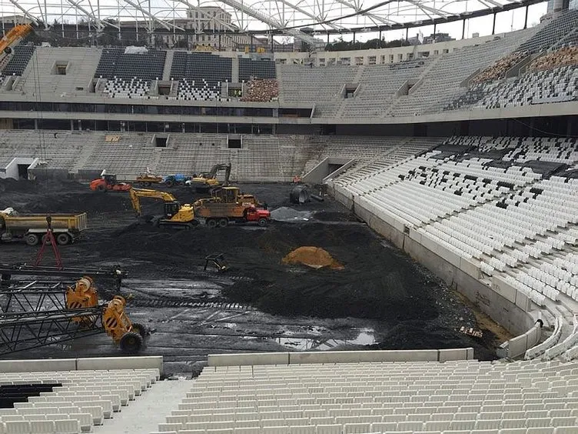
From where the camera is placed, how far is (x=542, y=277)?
583 inches

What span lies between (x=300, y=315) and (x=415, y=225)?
9.87 metres

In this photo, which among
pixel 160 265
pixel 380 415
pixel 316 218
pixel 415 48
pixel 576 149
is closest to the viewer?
pixel 380 415

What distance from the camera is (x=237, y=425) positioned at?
558 cm

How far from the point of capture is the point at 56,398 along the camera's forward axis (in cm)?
718

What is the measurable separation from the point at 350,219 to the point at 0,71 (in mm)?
43408

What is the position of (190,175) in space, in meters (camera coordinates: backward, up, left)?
(-42.91, 3.78, 8.92)

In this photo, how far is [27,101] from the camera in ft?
155

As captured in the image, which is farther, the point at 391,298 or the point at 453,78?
the point at 453,78

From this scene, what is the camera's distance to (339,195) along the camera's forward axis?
35.8m

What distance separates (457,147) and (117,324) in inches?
1123

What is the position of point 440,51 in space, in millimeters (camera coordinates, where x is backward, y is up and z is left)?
(-53438, 18538, -16982)

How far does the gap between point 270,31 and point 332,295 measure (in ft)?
164

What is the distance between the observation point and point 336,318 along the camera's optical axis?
14727 mm

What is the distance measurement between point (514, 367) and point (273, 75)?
50.2 m

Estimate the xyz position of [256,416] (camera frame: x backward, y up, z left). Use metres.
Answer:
(-6.02, -2.52, 0.41)

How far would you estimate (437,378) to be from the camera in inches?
332

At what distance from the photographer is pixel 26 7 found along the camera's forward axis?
55250 mm

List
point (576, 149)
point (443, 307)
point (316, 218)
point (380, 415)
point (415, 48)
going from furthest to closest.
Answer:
point (415, 48)
point (316, 218)
point (576, 149)
point (443, 307)
point (380, 415)

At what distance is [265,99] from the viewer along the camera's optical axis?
5034cm

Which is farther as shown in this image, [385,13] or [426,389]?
[385,13]

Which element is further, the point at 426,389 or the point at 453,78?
the point at 453,78

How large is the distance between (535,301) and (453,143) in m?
24.4
